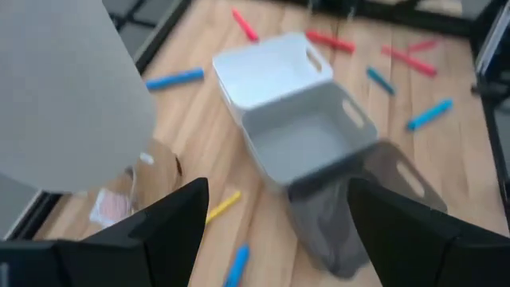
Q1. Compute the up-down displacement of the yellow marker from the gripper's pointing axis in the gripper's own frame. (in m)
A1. down 0.172 m

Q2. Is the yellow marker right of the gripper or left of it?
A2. left

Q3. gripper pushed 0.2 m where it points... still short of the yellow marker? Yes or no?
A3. yes

